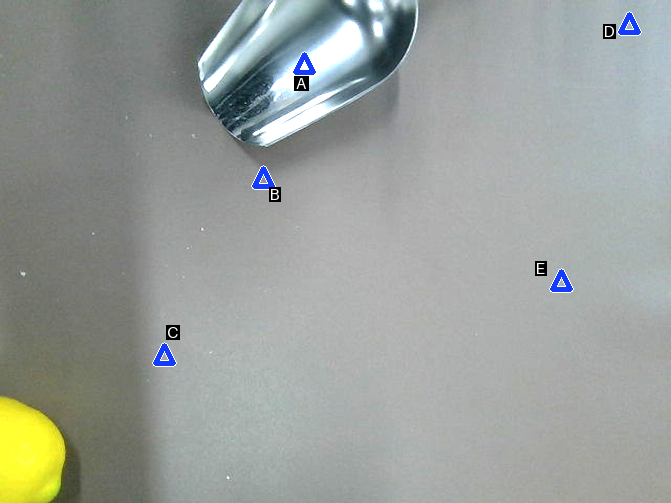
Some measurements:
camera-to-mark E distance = 38.1 cm.
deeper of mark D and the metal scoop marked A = Mark D.
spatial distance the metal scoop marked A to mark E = 25.4 cm.
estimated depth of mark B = 33.8 cm.
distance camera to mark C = 33.8 cm.
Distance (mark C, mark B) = 14.2 cm.
